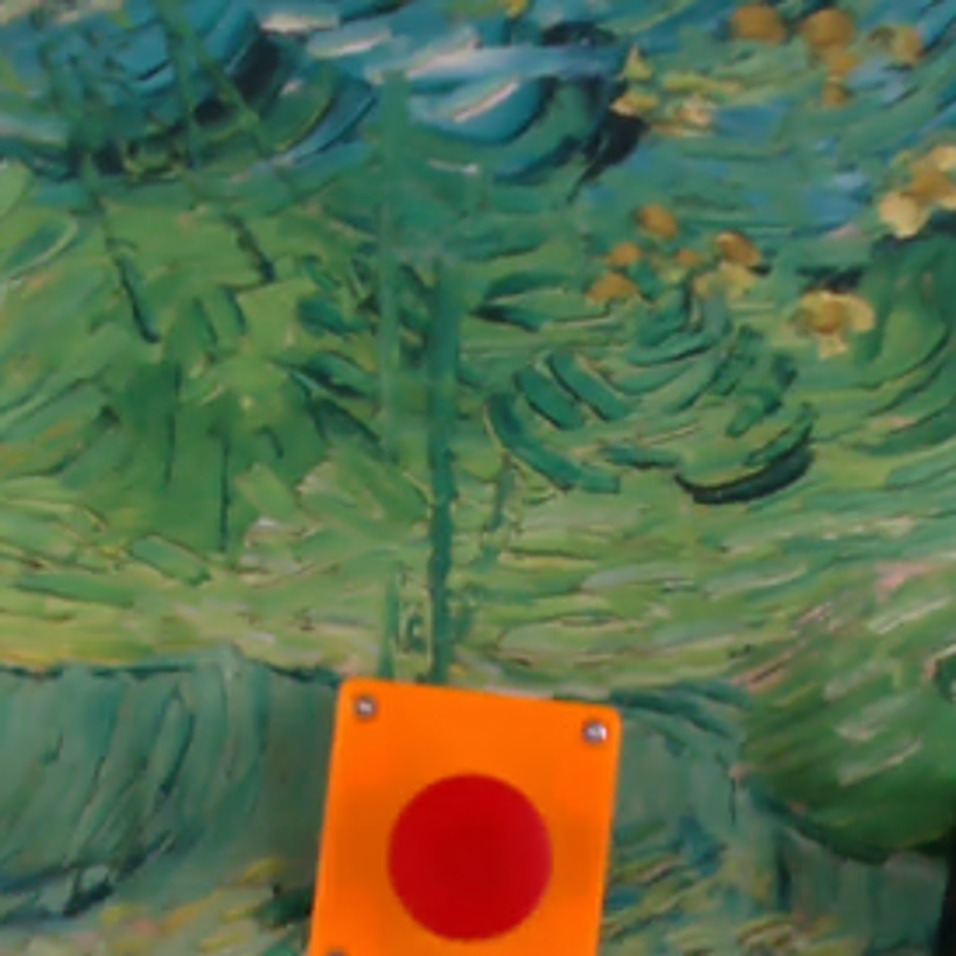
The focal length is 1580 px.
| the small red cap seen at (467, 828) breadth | 3.9 centimeters. |
